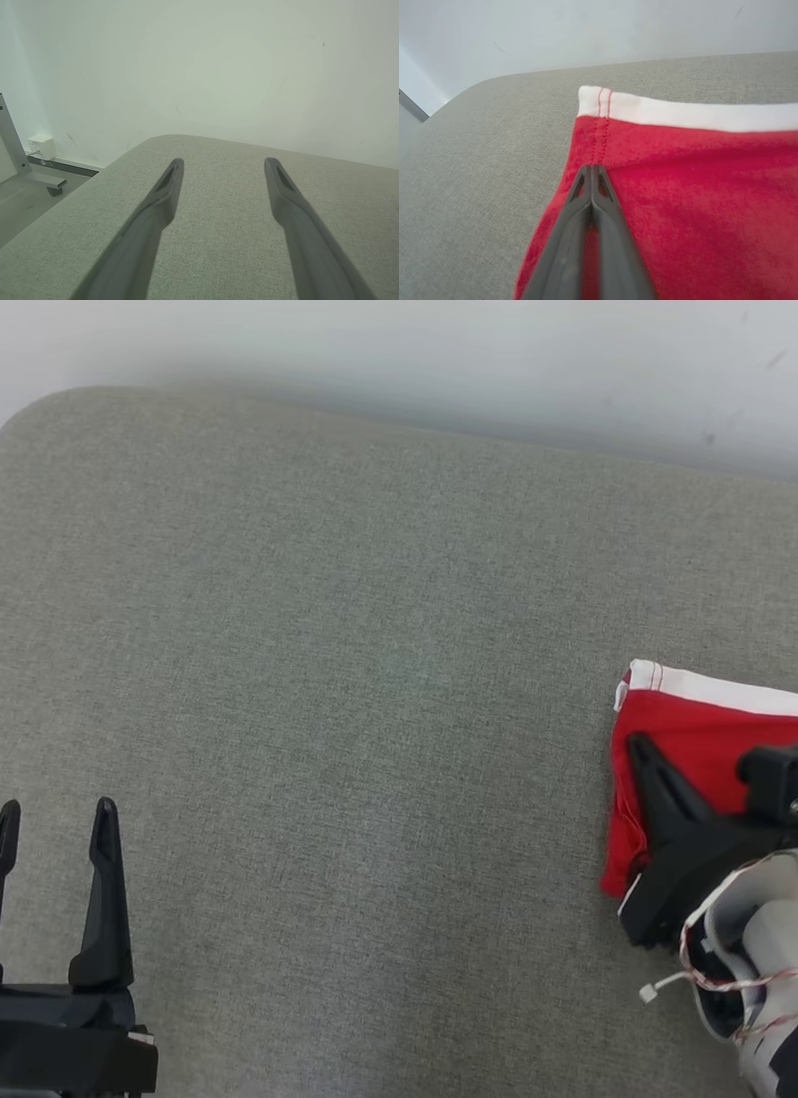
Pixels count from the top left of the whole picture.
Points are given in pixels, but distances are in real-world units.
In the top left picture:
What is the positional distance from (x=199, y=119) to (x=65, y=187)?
2.118ft

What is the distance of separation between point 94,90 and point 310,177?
0.751m

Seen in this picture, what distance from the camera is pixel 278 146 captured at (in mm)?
628

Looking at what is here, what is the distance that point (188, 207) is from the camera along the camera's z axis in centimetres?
28.6

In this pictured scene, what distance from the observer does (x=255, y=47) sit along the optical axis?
1.780 ft

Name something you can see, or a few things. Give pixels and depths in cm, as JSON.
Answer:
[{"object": "small white wall box", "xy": [42, 147], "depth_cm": 90.9}]

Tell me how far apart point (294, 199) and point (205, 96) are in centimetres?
59.1

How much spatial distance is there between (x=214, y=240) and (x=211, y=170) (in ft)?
0.492

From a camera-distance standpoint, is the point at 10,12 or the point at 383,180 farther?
the point at 10,12

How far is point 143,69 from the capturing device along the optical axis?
66.8 cm

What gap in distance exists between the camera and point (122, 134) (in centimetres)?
79.6

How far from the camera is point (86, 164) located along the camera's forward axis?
3.035 feet

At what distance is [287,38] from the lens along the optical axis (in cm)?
50.9

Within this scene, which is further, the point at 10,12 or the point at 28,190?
the point at 28,190

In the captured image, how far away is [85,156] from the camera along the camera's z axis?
0.908 meters

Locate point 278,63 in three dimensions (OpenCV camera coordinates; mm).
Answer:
(216, -235, 538)

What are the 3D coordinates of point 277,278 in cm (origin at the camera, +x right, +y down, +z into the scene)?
(8.1, 13.4, 19.5)
